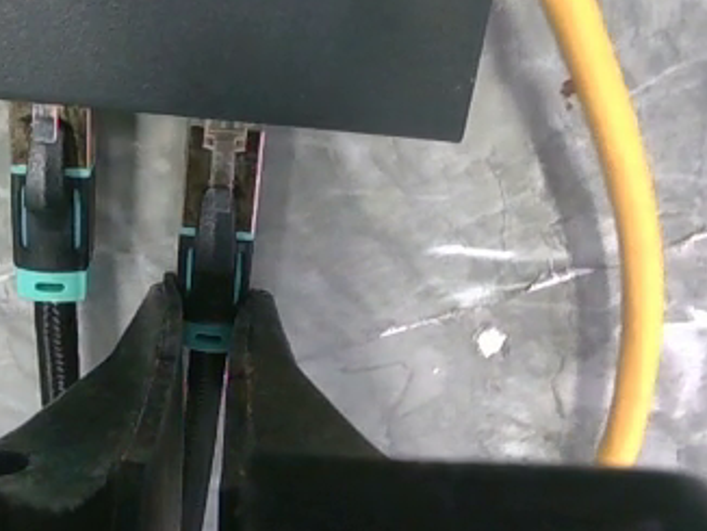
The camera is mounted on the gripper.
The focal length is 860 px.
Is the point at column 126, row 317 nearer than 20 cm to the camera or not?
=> yes
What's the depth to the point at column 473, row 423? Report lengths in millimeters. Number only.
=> 171
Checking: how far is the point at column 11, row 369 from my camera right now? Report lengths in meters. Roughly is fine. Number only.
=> 0.15
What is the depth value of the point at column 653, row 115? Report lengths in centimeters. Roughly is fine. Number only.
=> 15
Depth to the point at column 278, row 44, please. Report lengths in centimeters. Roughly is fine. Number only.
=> 11
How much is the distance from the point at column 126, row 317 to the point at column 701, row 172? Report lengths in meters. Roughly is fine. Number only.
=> 0.10
